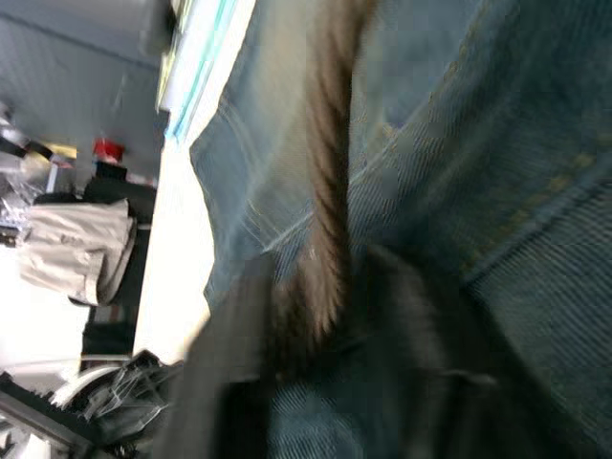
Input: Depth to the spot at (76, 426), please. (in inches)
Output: 5.7 inches
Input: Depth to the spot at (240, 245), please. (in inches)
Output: 8.3 inches
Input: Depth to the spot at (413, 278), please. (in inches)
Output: 3.0 inches
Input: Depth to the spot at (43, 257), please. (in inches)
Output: 41.3 inches
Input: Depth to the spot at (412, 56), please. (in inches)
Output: 4.3 inches
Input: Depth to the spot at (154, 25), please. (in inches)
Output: 18.7 inches
